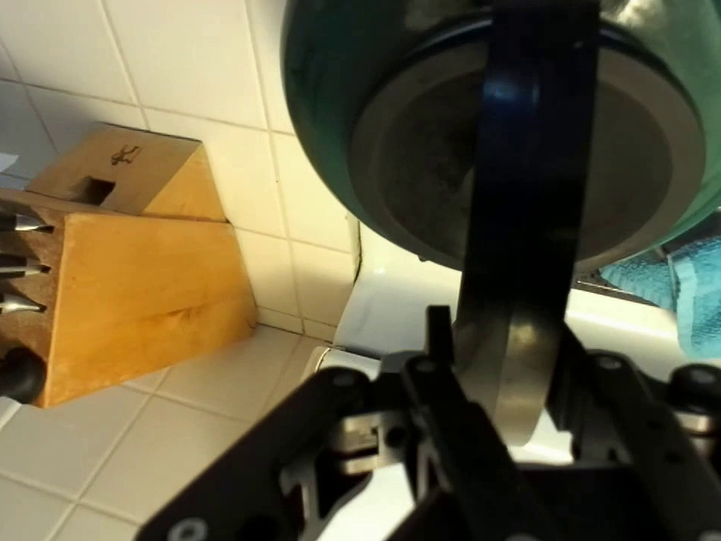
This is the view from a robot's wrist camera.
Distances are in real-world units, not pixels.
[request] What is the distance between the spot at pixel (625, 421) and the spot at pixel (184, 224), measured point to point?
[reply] 15.8 inches
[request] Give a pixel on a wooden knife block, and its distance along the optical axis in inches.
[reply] (148, 300), 16.7 inches
